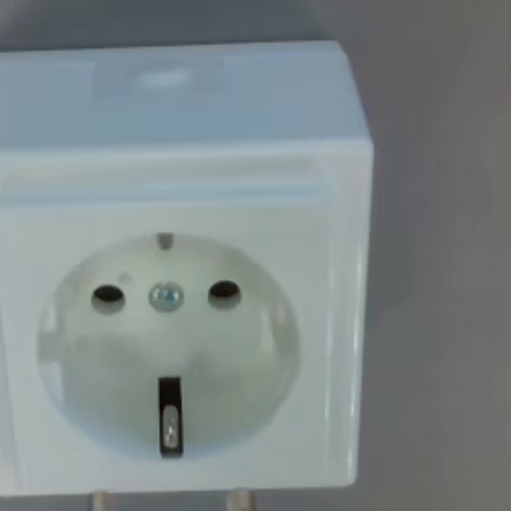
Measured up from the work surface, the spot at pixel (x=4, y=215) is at 5 centimeters.
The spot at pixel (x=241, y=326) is 4 centimeters above the work surface.
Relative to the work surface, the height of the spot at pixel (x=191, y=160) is 5 centimeters.
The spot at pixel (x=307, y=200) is 5 centimeters above the work surface.
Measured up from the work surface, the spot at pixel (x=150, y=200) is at 5 centimeters.
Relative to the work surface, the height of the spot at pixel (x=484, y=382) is 0 centimeters.
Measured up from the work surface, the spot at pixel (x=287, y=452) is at 5 centimeters.
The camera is 21 centimeters above the work surface.
